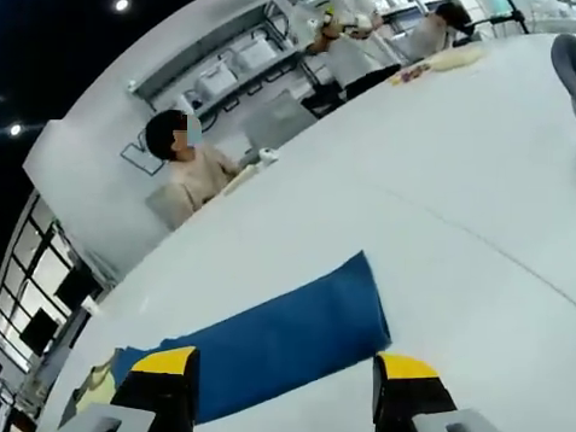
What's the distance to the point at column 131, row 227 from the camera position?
About 239.9 centimetres.
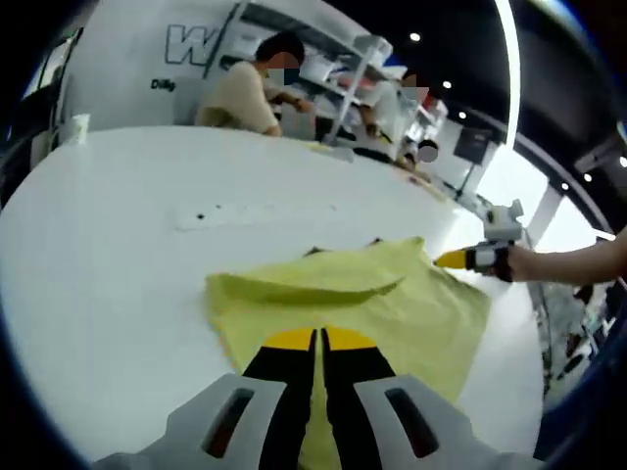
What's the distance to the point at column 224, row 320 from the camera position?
About 13.5 centimetres.
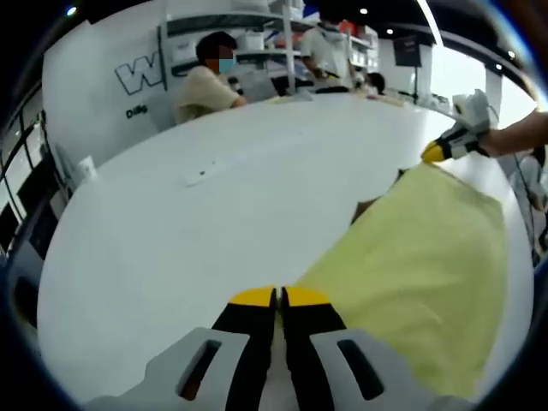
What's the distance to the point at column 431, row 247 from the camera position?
About 13.4 centimetres.
